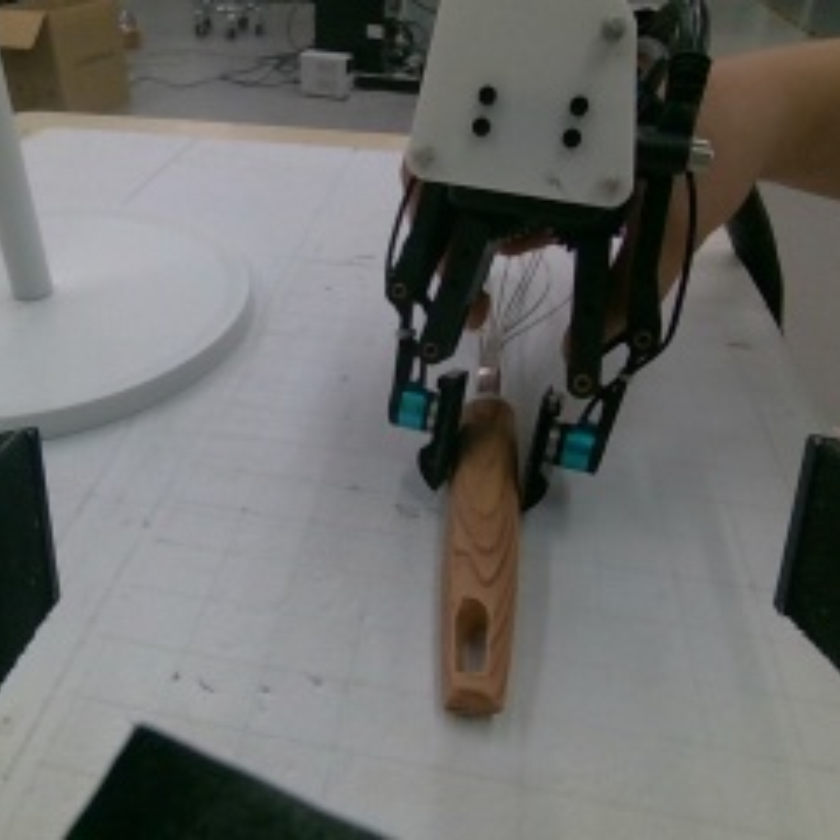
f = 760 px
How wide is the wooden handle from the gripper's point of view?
0.021 m

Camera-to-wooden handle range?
0.229 m

